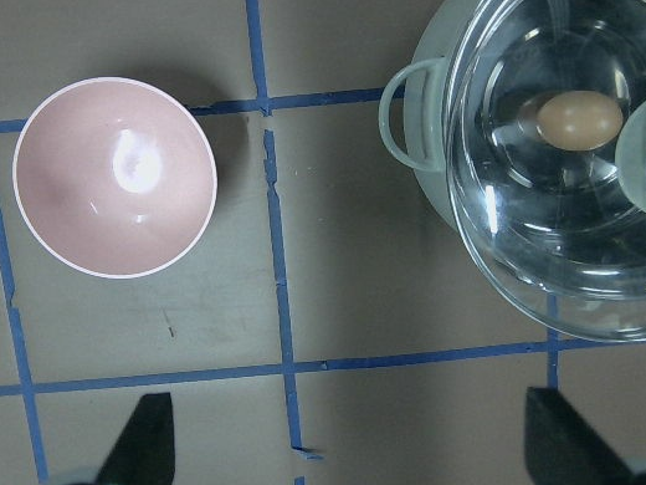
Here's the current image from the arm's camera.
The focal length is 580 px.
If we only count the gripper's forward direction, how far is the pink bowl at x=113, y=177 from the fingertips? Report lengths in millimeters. 327 millimeters ahead.
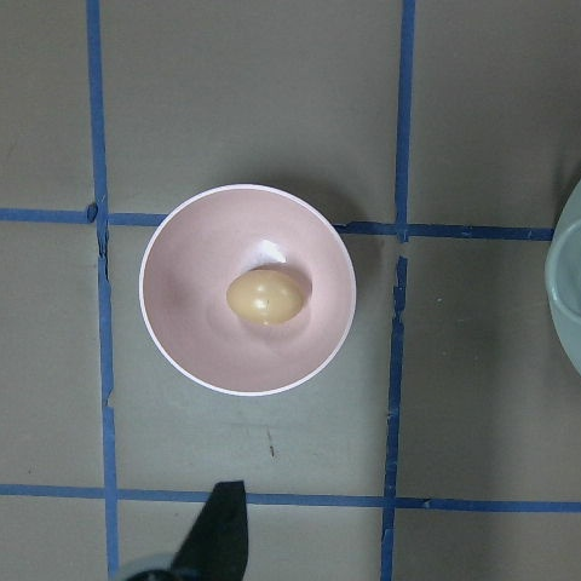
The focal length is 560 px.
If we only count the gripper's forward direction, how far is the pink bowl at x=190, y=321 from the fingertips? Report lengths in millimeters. 272 millimeters ahead.
